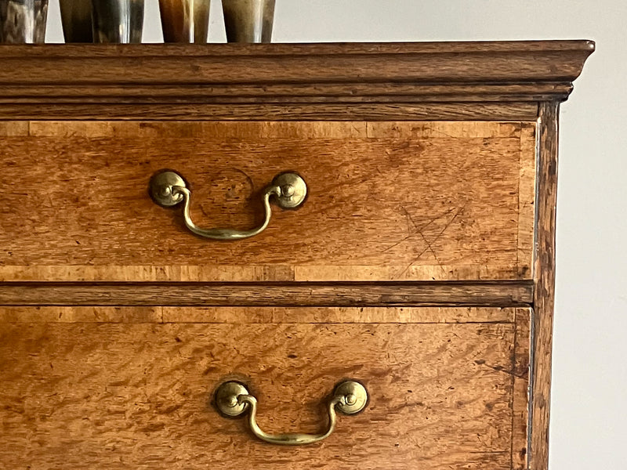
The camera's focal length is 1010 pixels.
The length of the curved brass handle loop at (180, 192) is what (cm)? 11.3
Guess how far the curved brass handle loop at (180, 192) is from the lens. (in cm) 77.0
